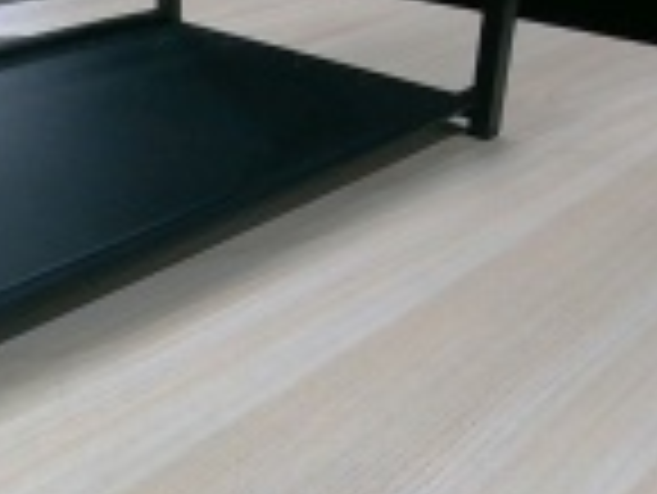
distance camera to the point at (496, 265): 13.0in
distance camera to the point at (310, 233): 13.6in
distance camera to the point at (641, 160): 16.5in
distance camera to the point at (2, 151): 14.9in
distance camera to the point at (210, 342): 11.1in
distance camera to the point at (292, 201): 14.2in
